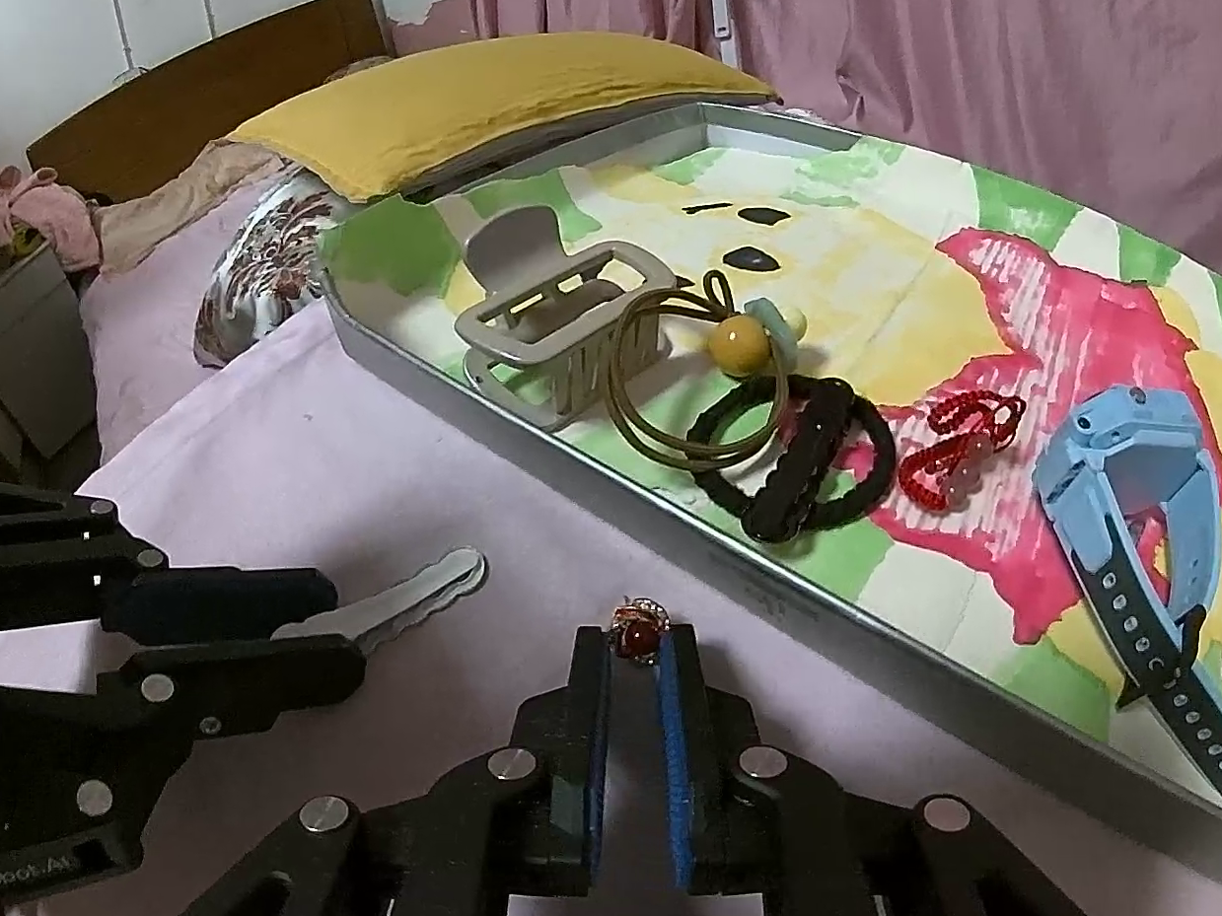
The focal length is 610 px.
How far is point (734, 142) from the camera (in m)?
0.298
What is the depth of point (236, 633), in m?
0.119
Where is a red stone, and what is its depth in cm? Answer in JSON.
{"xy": [635, 631], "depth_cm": 12.5}
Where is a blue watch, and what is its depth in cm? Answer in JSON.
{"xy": [1134, 478], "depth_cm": 11.3}
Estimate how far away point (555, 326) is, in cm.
16.2
